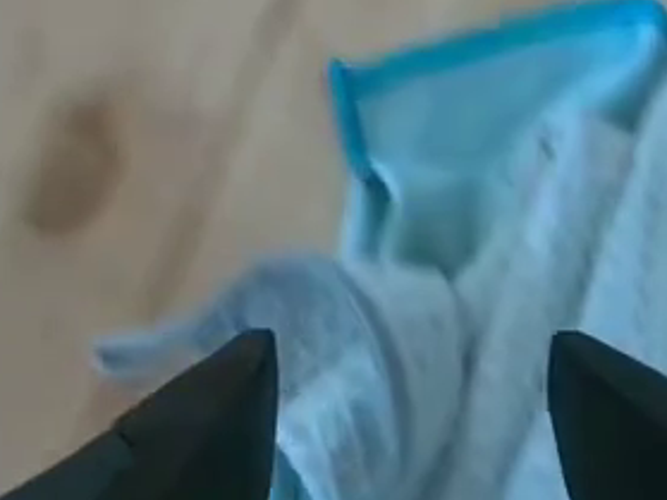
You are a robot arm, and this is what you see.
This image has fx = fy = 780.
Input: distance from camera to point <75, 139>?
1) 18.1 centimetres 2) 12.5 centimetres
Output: 1)
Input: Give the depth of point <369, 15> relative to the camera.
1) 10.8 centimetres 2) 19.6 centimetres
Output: 2)
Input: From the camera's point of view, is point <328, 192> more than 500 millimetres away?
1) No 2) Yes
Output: 1)
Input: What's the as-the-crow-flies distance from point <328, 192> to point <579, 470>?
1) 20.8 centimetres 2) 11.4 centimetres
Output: 2)
